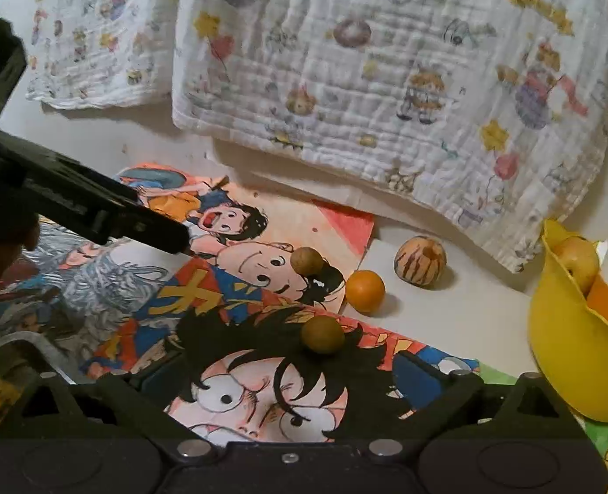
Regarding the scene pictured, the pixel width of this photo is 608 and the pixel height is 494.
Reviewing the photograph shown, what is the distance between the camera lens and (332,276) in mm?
305

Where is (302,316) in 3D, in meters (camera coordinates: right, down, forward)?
(-0.001, 0.054, 0.251)

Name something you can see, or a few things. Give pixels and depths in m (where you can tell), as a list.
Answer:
- yellow bowl (570, 345)
- pale fruit (577, 265)
- striped round fruit (420, 260): 0.294 m

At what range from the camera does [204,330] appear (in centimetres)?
22.7

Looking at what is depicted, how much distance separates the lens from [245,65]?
298 millimetres

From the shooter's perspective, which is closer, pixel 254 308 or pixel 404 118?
pixel 254 308

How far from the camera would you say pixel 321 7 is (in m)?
0.260

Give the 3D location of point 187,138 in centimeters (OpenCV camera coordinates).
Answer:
(-16.0, -15.4, 42.0)

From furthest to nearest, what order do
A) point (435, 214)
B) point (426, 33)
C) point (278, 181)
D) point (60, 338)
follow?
point (278, 181) → point (435, 214) → point (426, 33) → point (60, 338)

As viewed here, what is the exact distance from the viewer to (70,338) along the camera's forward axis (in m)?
0.188

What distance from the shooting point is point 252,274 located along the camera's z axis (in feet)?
0.957

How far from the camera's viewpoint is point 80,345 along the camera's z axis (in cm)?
18.7

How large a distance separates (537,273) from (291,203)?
0.308 m

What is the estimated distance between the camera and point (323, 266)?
0.300 m

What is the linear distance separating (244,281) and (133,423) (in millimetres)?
221

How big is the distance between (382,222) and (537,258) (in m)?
0.189

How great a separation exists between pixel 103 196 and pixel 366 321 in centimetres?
21.2

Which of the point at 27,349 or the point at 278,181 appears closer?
the point at 27,349
